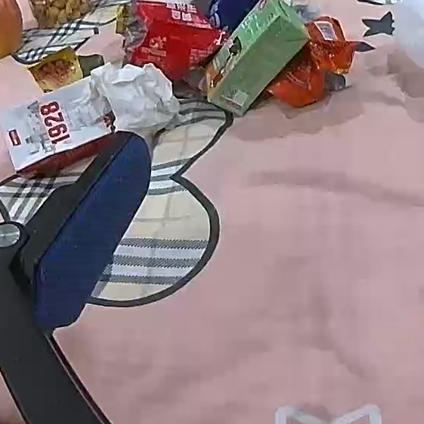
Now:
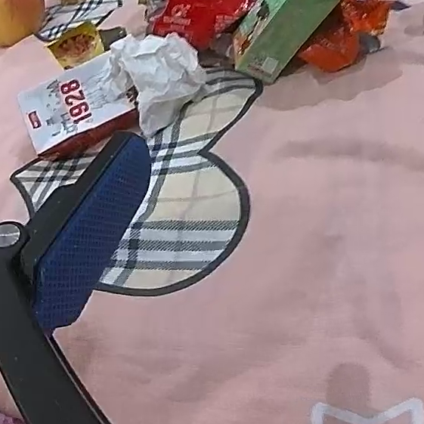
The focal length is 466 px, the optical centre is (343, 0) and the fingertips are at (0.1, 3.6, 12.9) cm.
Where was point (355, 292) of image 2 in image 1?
[318, 308]
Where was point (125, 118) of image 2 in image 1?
[102, 141]
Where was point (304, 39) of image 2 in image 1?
[273, 75]
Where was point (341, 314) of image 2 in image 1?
[305, 327]
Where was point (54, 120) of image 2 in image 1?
[33, 139]
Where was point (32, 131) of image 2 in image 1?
[11, 148]
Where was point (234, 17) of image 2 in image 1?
[208, 52]
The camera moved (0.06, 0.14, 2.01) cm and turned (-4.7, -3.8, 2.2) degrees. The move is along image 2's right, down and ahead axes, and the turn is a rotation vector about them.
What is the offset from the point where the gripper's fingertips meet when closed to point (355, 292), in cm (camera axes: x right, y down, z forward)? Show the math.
In image 1: (318, 308)
Lens distortion: too large to triangulate
Depth ≈ 17.1 cm
Right of the camera ≈ 0.5 cm
Down from the camera ≈ 12.5 cm
From the fingertips = (right, down, depth) - fingertips = (0.5, 12.5, 17.1) - (0.1, 3.6, 12.9) = (0.4, 8.9, 4.2) cm
Would the fingertips close on that exact spot? no
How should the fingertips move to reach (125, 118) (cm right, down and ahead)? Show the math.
In image 1: (102, 141)
Lens distortion: too large to triangulate
Depth ≈ 28.5 cm
Right of the camera ≈ -14.9 cm
Down from the camera ≈ 8.0 cm
From the fingertips = (right, down, depth) - fingertips = (-14.9, 8.0, 28.5) - (0.1, 3.6, 12.9) = (-15.0, 4.4, 15.6) cm
Would the fingertips close on that exact spot? no
